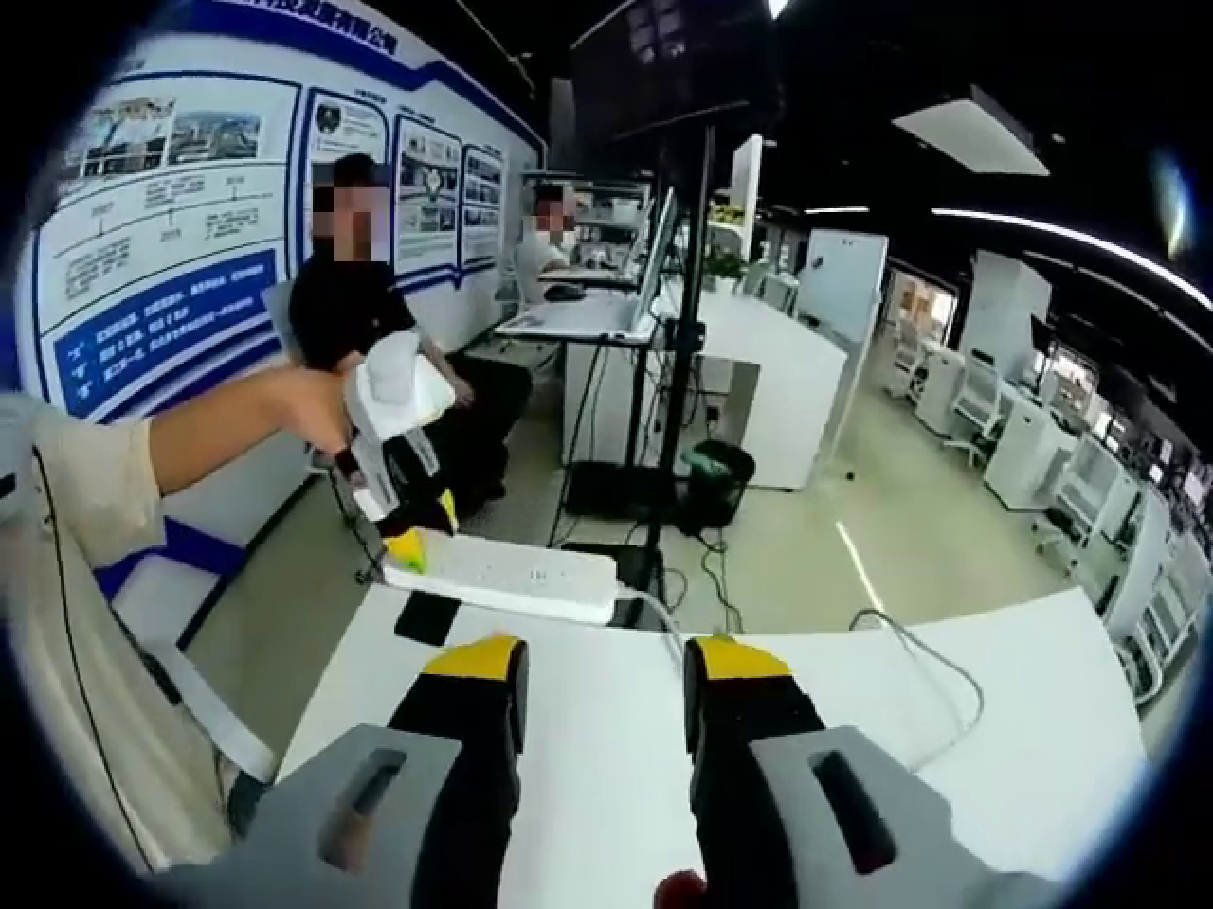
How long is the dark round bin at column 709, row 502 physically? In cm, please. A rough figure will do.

~35 cm.

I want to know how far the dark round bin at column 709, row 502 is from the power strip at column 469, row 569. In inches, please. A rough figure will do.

~51 in.

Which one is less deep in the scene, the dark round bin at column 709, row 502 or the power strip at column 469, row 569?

The power strip.

